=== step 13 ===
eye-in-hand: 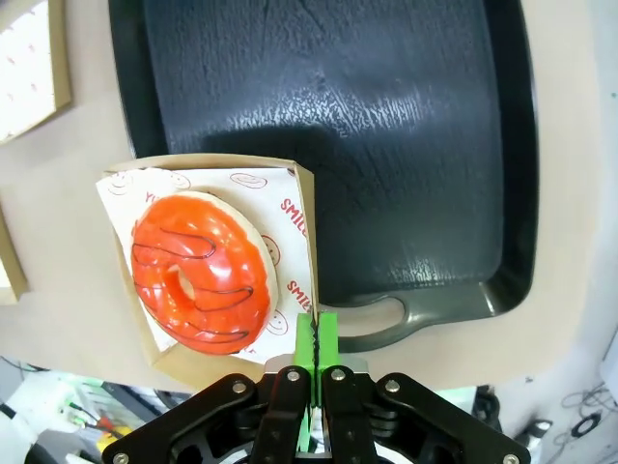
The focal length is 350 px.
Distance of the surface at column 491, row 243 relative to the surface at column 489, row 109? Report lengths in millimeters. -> About 102 millimetres.
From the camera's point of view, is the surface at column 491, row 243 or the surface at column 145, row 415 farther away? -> The surface at column 145, row 415.
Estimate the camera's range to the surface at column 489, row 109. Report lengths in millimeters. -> About 212 millimetres.
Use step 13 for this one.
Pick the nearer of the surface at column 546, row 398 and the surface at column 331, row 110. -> The surface at column 331, row 110.
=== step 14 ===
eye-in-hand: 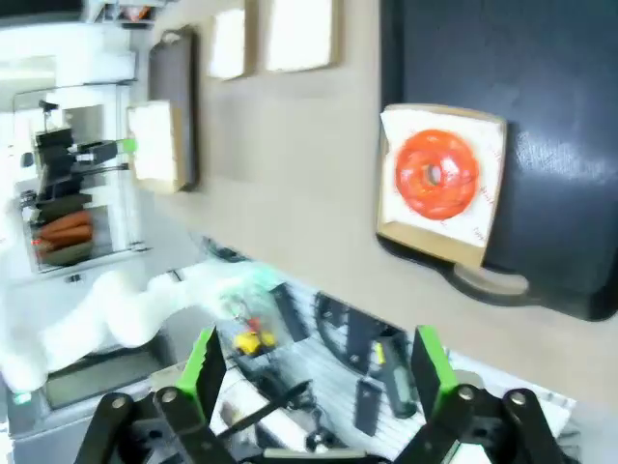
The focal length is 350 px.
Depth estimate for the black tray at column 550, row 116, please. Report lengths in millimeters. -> About 254 millimetres.
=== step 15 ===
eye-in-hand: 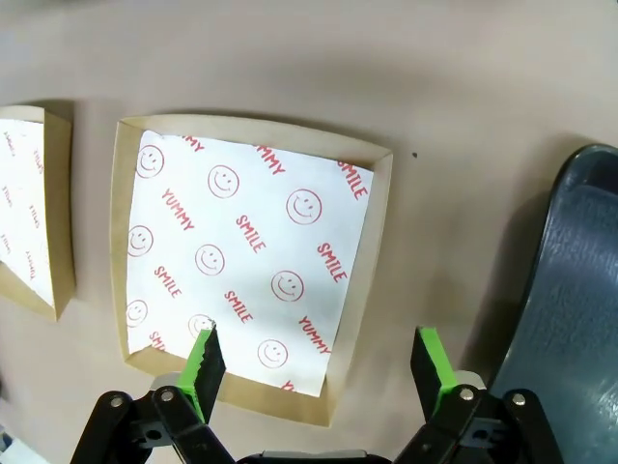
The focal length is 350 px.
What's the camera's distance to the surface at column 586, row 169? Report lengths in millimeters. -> About 124 millimetres.
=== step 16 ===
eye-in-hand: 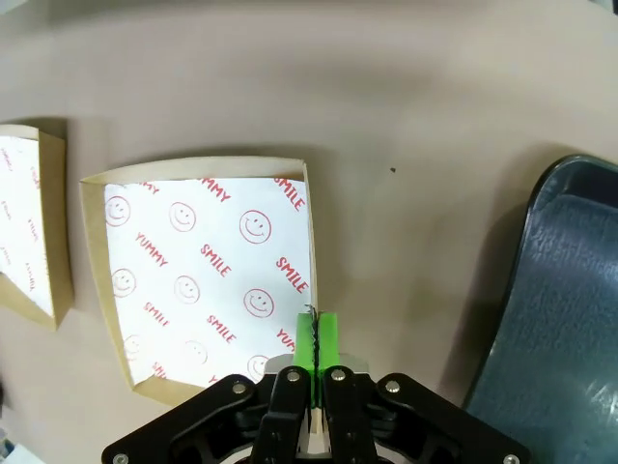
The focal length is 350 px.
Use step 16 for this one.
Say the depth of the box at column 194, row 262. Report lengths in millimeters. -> About 176 millimetres.
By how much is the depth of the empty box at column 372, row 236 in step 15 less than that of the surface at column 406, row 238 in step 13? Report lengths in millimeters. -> 90 millimetres.
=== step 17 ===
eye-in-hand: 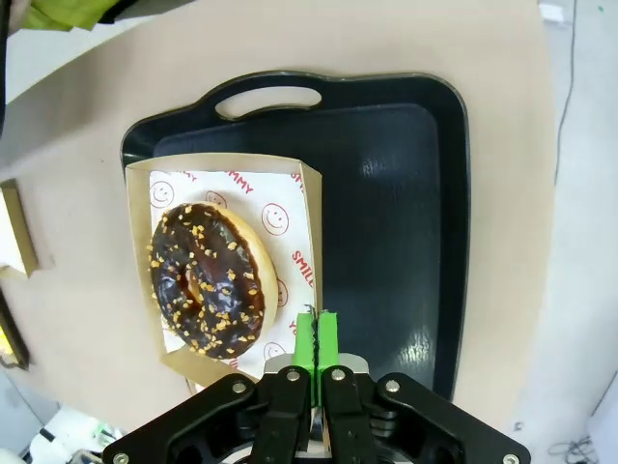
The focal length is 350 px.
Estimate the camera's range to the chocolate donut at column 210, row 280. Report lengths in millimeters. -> About 171 millimetres.
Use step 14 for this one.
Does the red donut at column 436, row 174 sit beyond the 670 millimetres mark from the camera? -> No.
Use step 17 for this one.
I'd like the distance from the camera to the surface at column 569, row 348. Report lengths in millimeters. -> About 1120 millimetres.
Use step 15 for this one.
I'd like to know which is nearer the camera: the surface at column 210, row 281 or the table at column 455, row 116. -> The table at column 455, row 116.
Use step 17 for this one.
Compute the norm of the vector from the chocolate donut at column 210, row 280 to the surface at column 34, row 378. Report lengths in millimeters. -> About 779 millimetres.
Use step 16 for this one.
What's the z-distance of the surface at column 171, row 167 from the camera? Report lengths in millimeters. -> About 166 millimetres.
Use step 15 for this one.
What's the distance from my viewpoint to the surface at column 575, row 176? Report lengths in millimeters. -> About 127 millimetres.
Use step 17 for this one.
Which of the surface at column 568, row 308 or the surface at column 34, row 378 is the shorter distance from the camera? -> The surface at column 34, row 378.
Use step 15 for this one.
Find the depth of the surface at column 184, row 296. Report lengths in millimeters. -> About 198 millimetres.
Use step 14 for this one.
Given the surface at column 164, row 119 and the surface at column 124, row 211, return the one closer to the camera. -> The surface at column 164, row 119.
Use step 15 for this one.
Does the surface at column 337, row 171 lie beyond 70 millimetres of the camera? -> Yes.
